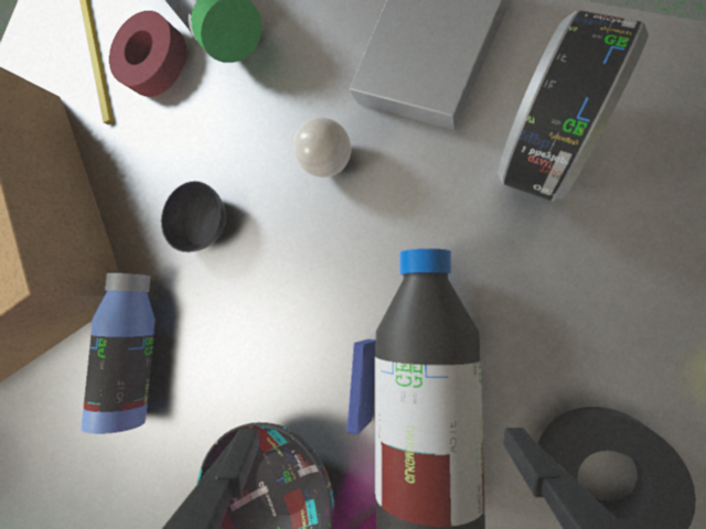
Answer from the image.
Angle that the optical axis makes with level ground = 70 deg
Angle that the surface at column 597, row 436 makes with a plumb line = 90 deg
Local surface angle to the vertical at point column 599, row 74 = 84 deg
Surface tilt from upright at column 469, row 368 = 34 deg
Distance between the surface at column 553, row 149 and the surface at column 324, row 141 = 5.2 inches
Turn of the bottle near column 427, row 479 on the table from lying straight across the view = 90 deg
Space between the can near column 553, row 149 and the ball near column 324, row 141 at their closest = 3.8 inches
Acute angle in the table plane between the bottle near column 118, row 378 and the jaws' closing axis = 87 deg
